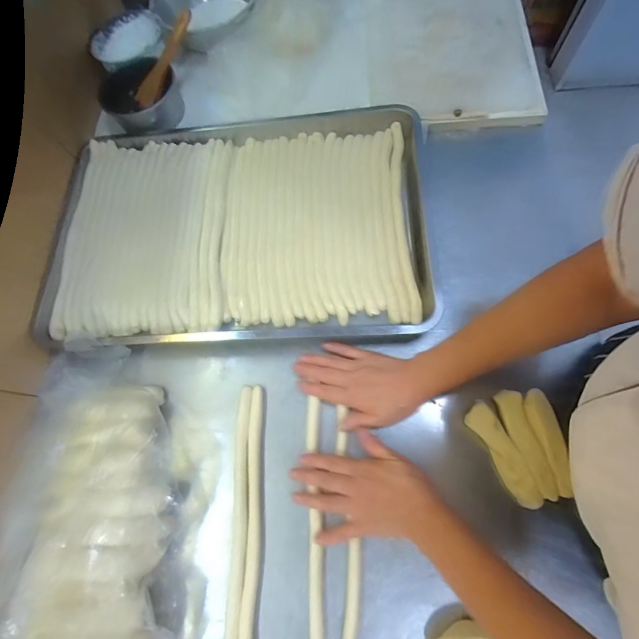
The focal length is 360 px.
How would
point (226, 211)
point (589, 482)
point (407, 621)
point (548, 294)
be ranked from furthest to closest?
point (226, 211)
point (407, 621)
point (548, 294)
point (589, 482)

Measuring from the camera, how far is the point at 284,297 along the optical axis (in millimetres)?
537

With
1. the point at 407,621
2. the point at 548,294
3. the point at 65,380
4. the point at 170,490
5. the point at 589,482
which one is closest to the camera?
the point at 589,482

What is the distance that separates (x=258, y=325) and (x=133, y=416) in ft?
0.66

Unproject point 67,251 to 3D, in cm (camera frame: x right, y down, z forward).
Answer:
(-40.1, -10.8, 58.1)

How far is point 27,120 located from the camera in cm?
56.7

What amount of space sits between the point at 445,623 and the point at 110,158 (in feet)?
2.67

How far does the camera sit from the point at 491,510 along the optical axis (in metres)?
0.45

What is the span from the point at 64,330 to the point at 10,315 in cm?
11.0

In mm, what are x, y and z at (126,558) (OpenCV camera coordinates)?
(-212, 263, 402)

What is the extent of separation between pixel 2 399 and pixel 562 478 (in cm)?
73.3

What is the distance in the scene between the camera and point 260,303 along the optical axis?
0.54 metres

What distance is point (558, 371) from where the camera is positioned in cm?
47.7

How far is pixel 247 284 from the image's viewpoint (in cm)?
54.6

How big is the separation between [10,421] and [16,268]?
0.763ft

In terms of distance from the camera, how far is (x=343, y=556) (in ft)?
1.39

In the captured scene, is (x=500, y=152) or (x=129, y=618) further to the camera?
(x=500, y=152)

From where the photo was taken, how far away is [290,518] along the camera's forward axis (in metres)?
0.45

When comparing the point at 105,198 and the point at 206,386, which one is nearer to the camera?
the point at 206,386

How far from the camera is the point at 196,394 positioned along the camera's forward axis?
519 millimetres

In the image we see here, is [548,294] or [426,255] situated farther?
[426,255]

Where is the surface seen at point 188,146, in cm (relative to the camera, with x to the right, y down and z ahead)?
(-22.3, -29.5, 62.3)

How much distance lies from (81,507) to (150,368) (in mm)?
185
